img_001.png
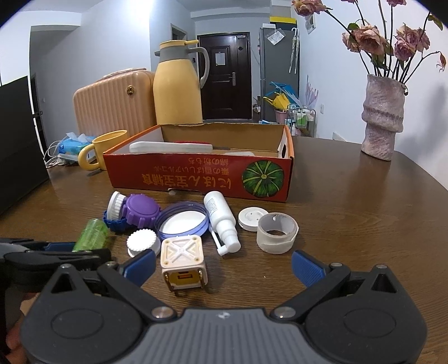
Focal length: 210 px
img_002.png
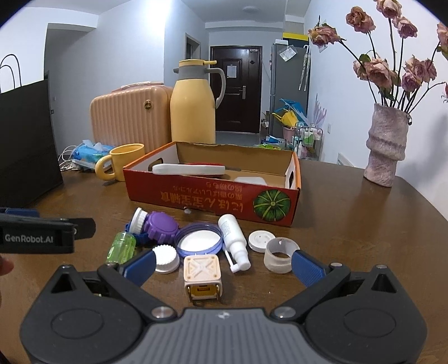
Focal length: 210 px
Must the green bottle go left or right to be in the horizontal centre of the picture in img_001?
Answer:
right
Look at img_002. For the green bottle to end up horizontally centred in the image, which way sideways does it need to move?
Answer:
right
